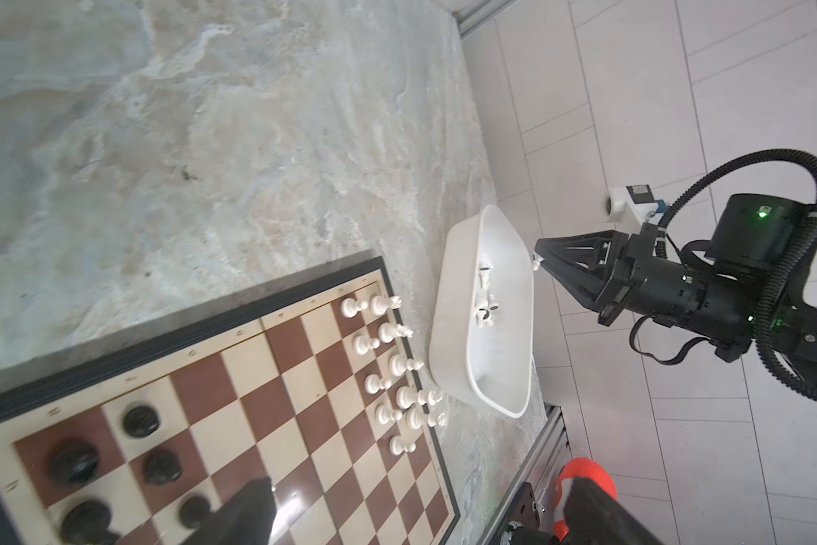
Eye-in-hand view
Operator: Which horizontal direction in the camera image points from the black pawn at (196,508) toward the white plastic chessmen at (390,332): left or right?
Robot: right
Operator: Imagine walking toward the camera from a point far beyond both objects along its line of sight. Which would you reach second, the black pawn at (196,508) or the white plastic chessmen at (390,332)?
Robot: the black pawn
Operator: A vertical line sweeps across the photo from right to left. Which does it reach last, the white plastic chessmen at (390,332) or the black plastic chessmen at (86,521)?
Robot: the black plastic chessmen
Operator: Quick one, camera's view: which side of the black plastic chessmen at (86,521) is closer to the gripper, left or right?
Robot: right
